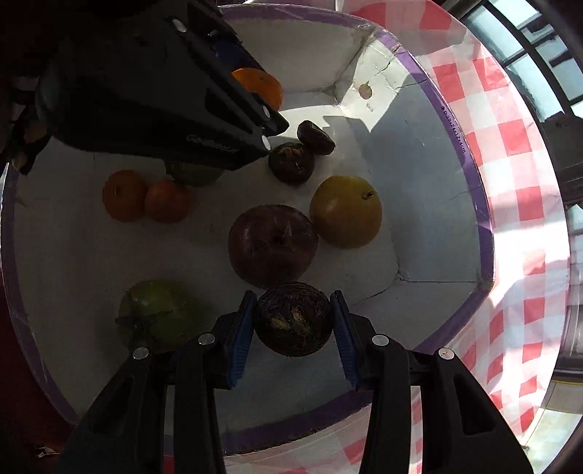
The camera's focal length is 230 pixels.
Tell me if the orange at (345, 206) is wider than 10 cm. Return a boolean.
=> False
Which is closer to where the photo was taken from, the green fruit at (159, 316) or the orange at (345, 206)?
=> Closer: the green fruit
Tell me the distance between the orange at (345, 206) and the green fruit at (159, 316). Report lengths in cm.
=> roughly 15.3 cm
